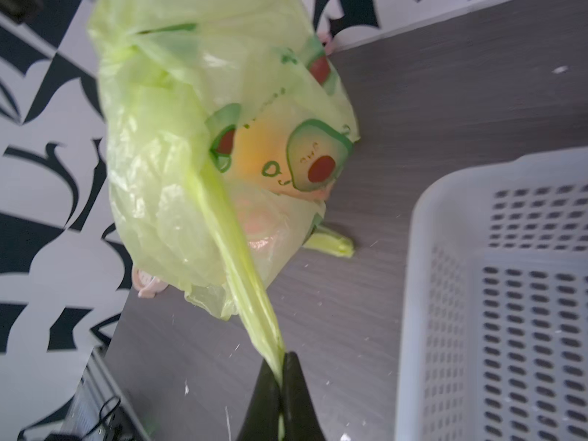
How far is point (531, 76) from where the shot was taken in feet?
0.90

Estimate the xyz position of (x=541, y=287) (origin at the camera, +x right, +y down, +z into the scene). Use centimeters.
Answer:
(21.3, 5.4, 21.6)

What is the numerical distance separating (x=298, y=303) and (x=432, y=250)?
0.20 m

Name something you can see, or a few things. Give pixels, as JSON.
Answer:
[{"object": "orange-yellow peach", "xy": [266, 153]}]

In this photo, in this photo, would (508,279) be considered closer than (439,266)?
No

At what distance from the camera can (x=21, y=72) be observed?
474 millimetres

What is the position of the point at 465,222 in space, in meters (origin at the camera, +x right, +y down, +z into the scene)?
(0.135, 0.001, 0.198)

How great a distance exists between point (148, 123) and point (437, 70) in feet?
1.25

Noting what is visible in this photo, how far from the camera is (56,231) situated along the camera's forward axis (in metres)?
0.54

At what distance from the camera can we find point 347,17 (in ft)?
1.39

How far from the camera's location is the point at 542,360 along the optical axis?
203mm

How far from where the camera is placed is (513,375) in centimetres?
20.7

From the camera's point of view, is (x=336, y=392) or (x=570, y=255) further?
(x=336, y=392)

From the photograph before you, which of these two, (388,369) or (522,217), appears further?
(388,369)

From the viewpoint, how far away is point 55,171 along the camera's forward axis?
0.53 m

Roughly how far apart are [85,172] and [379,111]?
2.122 ft

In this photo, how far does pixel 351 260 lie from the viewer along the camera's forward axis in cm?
31.8

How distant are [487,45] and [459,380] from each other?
357mm
